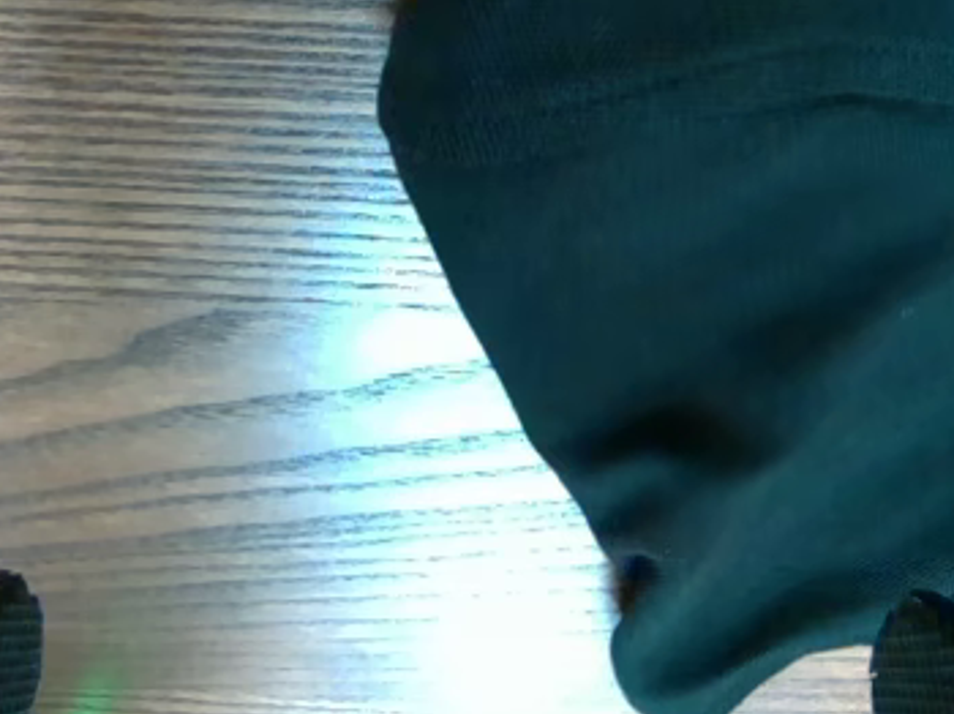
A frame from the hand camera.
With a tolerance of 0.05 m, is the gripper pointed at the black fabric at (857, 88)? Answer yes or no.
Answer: No
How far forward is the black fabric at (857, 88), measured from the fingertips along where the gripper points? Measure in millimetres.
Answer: 53
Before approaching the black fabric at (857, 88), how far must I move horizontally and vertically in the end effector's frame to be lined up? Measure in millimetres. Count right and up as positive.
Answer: 55, 46
